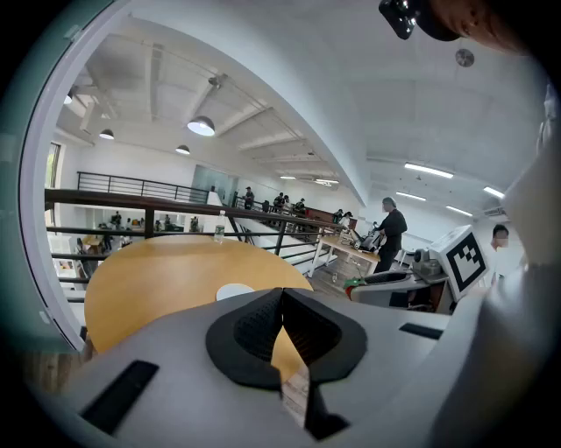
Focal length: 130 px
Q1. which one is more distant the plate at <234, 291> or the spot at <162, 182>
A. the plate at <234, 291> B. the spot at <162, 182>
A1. B

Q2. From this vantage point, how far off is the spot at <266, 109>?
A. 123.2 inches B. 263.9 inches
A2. A

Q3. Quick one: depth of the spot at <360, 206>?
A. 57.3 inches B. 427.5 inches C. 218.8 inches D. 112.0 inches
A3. C

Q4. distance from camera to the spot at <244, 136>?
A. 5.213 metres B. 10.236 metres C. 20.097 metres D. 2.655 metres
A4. A

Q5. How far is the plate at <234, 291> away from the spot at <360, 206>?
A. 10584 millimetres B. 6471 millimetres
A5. B

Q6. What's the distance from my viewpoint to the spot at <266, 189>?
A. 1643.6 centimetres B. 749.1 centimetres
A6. B

